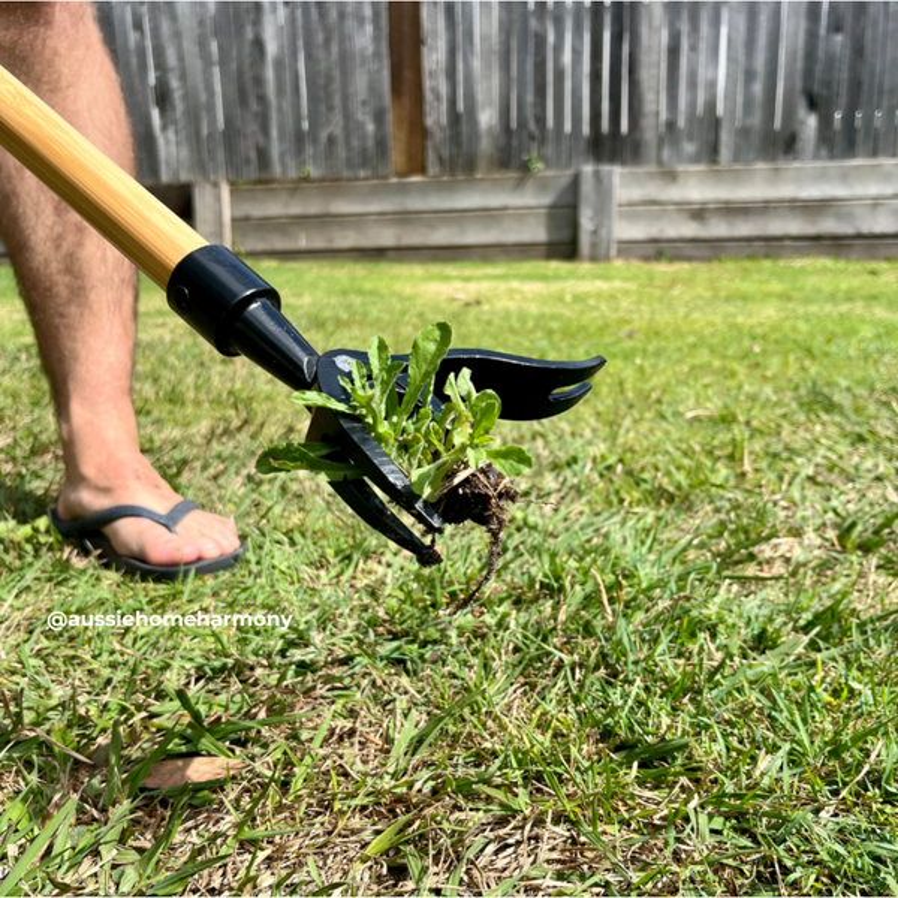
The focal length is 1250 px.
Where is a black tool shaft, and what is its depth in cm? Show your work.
Position in the image: (240, 315)
Edges: (178, 262), (313, 379)
Size in the image = sqrt((313 - 178)^2 + (379 - 262)^2) = 179 px
True size: about 12.2 cm
Distance from the camera = focal length * true size / size in the image = 1250 * 12.2 / 179 = 85.2 cm
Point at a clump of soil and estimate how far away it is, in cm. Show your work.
Position in the image: (481, 511)
Edges: (478, 594), (479, 467)
Size in the image = sqrt((479 - 478)^2 + (594 - 467)^2) = 127 px
True size: about 8.7 cm
Distance from the camera = focal length * true size / size in the image = 1250 * 8.7 / 127 = 85.6 cm
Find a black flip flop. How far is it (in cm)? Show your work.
Position in the image: (136, 566)
Edges: (51, 521), (238, 560)
Size in the image = sqrt((238 - 51)^2 + (560 - 521)^2) = 191 px
True size: about 19.2 cm
Distance from the camera = focal length * true size / size in the image = 1250 * 19.2 / 191 = 125.7 cm
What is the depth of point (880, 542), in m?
1.237
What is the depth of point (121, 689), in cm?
103.9
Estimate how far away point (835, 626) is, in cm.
108.3
